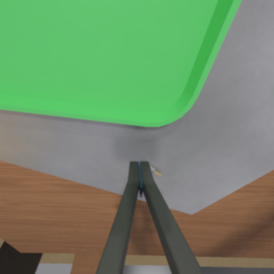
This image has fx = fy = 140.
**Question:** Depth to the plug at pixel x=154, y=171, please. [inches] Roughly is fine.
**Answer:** 9 in

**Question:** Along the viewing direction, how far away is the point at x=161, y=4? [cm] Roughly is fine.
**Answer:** 10 cm

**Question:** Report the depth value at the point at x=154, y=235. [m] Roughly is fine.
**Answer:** 0.42 m

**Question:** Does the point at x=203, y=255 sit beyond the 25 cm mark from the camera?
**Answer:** yes

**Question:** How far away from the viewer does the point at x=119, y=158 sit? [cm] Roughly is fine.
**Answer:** 21 cm

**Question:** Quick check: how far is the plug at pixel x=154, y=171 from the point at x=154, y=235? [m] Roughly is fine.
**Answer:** 0.32 m

